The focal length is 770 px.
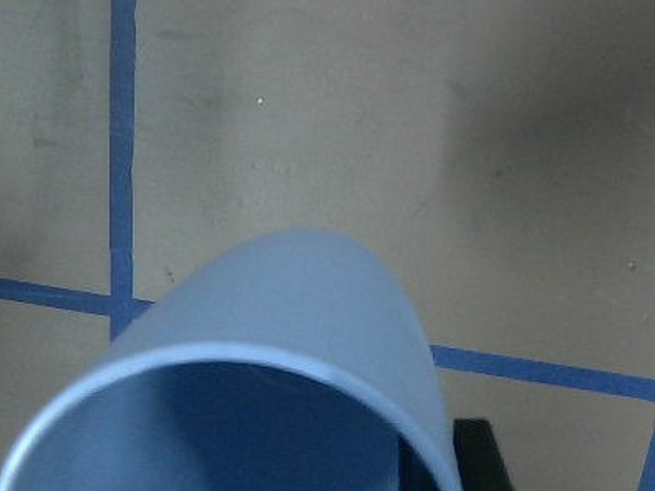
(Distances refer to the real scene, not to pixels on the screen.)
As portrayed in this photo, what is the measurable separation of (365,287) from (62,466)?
0.076 m

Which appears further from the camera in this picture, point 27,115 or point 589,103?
point 27,115

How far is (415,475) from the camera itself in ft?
0.445

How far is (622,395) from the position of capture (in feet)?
1.043

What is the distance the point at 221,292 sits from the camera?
15.4 cm

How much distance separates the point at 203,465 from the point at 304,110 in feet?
0.490

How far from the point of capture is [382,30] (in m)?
0.283

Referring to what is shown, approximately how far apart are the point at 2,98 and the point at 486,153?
0.644ft

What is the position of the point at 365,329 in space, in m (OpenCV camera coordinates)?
(0.008, 0.017, 0.155)

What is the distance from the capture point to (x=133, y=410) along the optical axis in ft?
0.600

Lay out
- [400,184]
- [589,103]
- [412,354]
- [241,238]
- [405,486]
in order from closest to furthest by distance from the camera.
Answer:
[405,486] < [412,354] < [589,103] < [400,184] < [241,238]

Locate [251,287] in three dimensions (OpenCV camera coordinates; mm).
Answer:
(-15, 8, 157)

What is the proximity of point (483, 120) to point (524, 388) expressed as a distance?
11.7 centimetres

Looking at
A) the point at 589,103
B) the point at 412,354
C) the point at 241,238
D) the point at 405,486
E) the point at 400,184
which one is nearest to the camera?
the point at 405,486

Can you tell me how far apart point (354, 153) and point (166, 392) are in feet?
0.447

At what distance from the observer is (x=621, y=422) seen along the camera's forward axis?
1.057 ft

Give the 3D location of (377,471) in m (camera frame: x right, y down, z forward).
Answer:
(0.012, 0.056, 0.195)

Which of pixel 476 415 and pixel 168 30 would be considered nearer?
pixel 168 30

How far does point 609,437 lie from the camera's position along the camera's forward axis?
32.6 centimetres

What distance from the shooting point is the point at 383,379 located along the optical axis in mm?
133

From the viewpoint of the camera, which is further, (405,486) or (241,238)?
(241,238)

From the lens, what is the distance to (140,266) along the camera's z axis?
336 millimetres

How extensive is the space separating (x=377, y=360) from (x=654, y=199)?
0.190 metres
